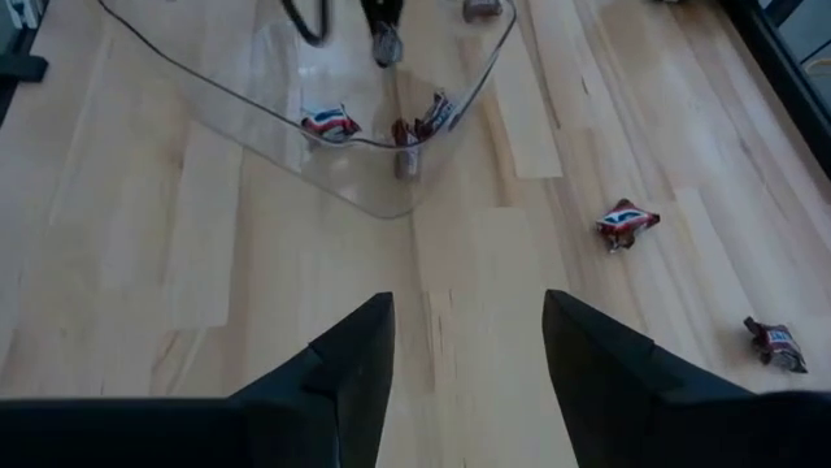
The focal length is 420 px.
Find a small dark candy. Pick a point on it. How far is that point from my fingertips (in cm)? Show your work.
Where the fingertips would meet: pixel (460, 309), depth ≈ 10.9 cm
Small dark candy: pixel (774, 345), depth ≈ 28.9 cm
Forward = object depth − fingertip depth = 28.9 − 10.9 = 18.0 cm
Right of the fingertips ≈ 23.5 cm
Down from the fingertips ≈ 5.6 cm
Distance = √(forward² + right² + down²) = √(18.0² + 23.5² + 5.6²) = 30.1 cm
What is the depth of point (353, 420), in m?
0.070
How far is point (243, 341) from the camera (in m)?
0.288
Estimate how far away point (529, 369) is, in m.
0.293
